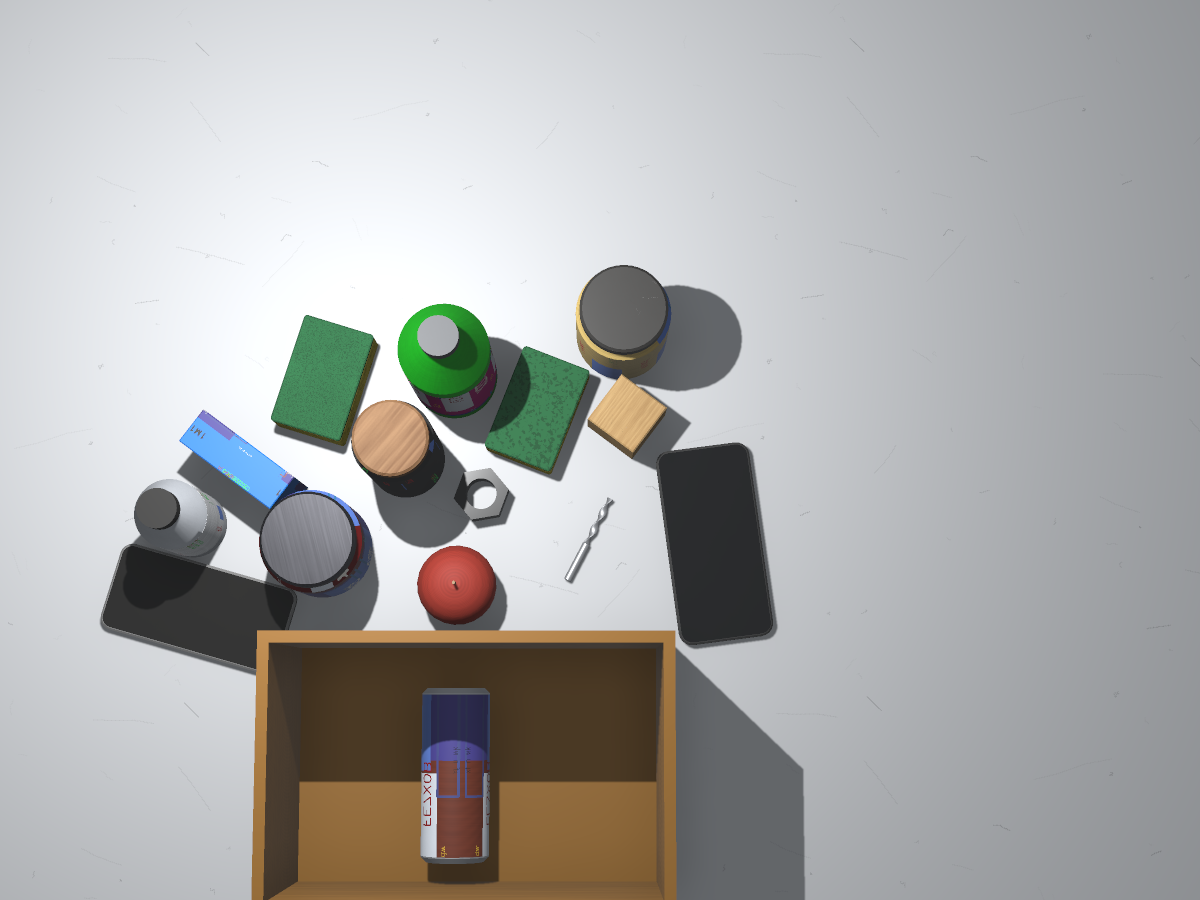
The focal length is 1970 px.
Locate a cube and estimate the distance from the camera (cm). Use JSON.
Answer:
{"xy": [626, 416], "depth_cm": 156.3}

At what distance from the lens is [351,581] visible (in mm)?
1549

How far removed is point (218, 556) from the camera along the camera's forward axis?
1592 millimetres

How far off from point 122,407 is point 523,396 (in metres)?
0.328

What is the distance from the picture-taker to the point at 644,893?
1462 mm

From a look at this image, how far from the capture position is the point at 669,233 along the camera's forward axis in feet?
5.341

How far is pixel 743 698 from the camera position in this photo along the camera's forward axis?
1581 millimetres

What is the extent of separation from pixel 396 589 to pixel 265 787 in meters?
0.239

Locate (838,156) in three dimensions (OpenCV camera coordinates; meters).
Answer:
(0.198, -0.243, 1.637)

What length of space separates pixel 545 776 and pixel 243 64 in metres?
0.638

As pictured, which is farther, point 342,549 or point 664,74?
point 664,74

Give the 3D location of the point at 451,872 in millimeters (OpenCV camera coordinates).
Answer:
(-117, 334, 1559)

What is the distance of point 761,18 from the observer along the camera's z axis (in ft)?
5.418

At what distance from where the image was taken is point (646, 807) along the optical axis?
1566mm

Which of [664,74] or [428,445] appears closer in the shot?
[428,445]

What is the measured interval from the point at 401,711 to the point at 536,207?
0.426 metres

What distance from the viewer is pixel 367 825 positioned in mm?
1563

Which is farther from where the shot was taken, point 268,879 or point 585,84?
point 585,84
